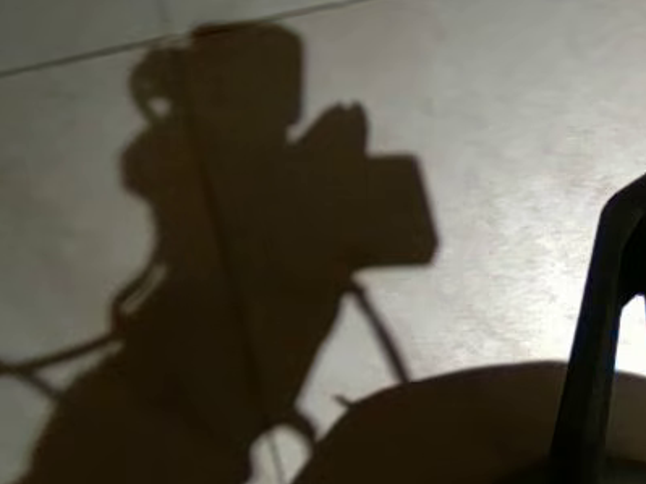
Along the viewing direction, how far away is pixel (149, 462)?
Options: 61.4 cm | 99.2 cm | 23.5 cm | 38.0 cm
61.4 cm
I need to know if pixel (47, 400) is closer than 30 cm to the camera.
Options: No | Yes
No
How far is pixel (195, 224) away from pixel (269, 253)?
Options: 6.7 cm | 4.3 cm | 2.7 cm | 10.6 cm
4.3 cm
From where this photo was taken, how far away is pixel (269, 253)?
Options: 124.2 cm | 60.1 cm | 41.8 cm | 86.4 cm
60.1 cm
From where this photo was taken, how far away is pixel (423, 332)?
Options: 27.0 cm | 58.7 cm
58.7 cm
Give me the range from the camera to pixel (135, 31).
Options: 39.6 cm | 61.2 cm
61.2 cm
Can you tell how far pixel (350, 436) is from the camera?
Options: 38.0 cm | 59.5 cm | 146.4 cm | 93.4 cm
59.5 cm
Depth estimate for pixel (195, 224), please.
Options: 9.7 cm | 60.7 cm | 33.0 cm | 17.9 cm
60.7 cm
